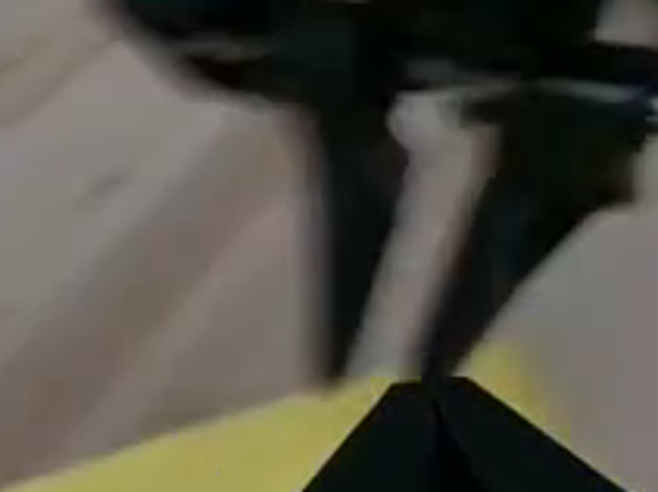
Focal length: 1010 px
| the point at (235, 29)–the point at (559, 231) distance (mm) | 96 |
| the point at (60, 116)–the point at (534, 446) distance (mm) | 364 |
| the point at (129, 135)–the point at (509, 91) distance (mm) | 218 |
